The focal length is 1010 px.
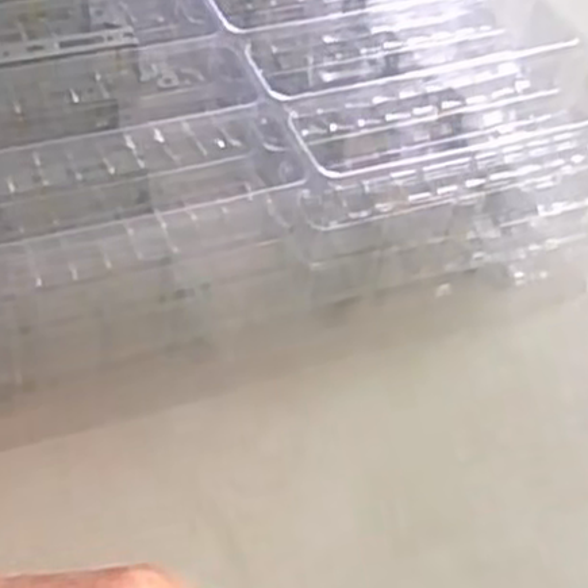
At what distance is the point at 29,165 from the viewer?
0.431m

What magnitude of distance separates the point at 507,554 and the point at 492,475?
3.6 cm

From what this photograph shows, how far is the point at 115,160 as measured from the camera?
1.470 ft

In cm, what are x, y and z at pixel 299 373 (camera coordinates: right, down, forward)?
(0.2, 3.7, 48.4)

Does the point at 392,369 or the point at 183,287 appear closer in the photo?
the point at 183,287

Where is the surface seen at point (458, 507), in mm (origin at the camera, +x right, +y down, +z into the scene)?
(69, 90, 456)

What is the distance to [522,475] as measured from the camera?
0.471m

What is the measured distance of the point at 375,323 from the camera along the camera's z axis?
19.95 inches

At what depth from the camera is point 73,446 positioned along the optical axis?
444 millimetres

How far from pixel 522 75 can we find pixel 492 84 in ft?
0.049

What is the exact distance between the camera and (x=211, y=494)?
0.439m

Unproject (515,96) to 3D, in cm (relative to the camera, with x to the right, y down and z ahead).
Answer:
(11.0, -9.9, 50.8)

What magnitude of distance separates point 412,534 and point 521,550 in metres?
0.045

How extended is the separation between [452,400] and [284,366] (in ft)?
0.261

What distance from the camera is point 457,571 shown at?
439 mm

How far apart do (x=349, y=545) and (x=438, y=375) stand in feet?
0.330

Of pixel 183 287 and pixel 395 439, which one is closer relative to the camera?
pixel 183 287

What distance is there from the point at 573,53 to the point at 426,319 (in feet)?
0.485

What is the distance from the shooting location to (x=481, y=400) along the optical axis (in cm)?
49.5

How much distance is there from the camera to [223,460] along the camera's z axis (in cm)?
44.9
